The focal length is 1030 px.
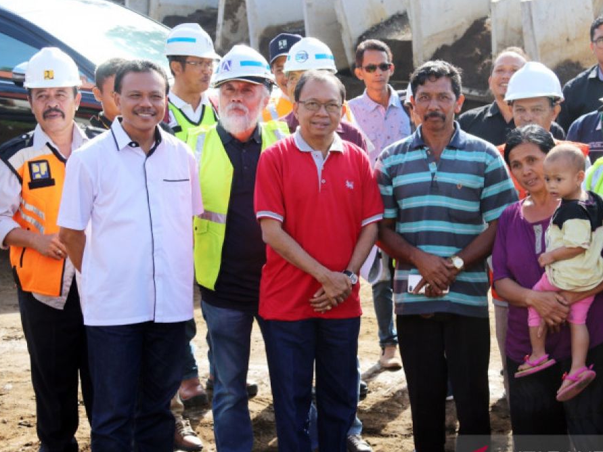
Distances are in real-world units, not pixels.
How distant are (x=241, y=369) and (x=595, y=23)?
3366mm

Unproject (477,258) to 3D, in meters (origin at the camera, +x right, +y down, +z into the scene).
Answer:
(0.79, 0.15, 4.59)

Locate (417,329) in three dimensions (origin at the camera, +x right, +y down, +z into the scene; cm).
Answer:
(53, 48, 472)

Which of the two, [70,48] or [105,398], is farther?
[70,48]

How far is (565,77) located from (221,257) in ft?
18.8

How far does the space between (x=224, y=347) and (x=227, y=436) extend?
0.40 m

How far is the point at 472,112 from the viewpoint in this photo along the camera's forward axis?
6.06 m

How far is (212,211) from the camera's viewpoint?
4756 mm

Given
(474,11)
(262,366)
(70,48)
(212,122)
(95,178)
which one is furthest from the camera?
(474,11)

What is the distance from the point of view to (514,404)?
4398 millimetres

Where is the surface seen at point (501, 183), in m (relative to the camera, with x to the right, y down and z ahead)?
(0.90, -0.19, 4.62)

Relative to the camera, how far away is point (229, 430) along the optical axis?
4.75 m

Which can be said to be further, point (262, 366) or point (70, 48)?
point (70, 48)

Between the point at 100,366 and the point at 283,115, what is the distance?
257 centimetres

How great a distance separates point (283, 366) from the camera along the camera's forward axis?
4.50 metres

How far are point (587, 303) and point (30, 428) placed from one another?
3155mm

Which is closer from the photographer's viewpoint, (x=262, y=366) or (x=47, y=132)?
(x=47, y=132)

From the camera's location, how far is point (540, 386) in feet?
14.1

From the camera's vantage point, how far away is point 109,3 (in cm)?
911

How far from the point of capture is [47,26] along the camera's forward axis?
7973 mm

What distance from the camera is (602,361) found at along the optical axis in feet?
13.9

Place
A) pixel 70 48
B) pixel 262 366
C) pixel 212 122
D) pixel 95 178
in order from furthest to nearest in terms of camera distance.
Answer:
1. pixel 70 48
2. pixel 262 366
3. pixel 212 122
4. pixel 95 178

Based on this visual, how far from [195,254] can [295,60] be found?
4.87ft
